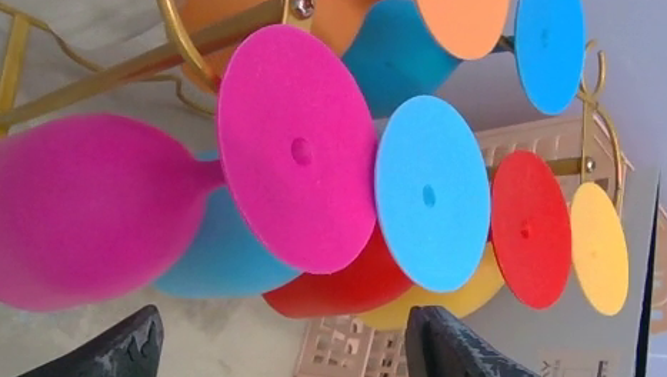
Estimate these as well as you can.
Which is closer to the camera if you compare the spot at pixel (419,67) and the spot at pixel (160,122)?
The spot at pixel (419,67)
Could you estimate how far the spot at pixel (327,64) is from the camera? (in centimeters)
20.1 centimeters
The spot at pixel (586,223) — depth? (in centimeters)
33.8 centimeters
Which sits in front relative to the camera, the spot at pixel (107,23) or the spot at pixel (173,332)?
The spot at pixel (107,23)
